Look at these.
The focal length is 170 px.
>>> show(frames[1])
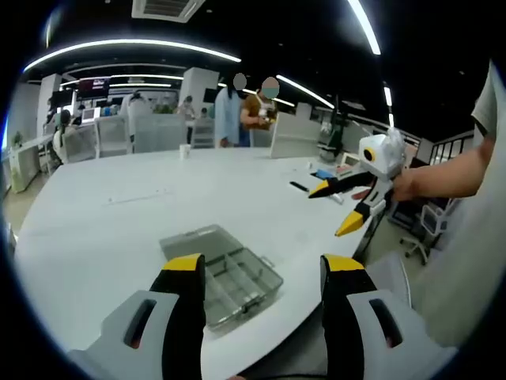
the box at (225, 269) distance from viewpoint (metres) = 0.318
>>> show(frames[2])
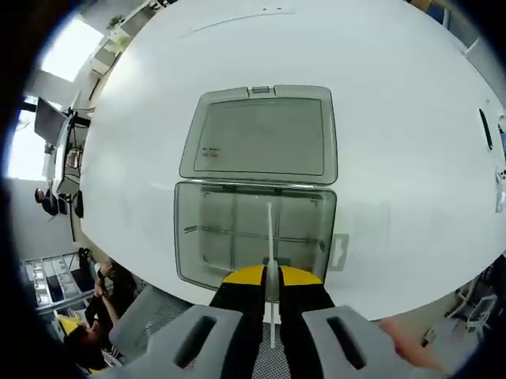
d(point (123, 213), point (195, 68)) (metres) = 0.314
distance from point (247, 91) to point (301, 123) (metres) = 0.079
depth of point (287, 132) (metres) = 0.171
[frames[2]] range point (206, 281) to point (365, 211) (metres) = 0.203
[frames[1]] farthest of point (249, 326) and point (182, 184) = point (182, 184)
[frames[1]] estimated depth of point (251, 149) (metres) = 1.514
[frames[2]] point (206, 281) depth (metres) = 0.164
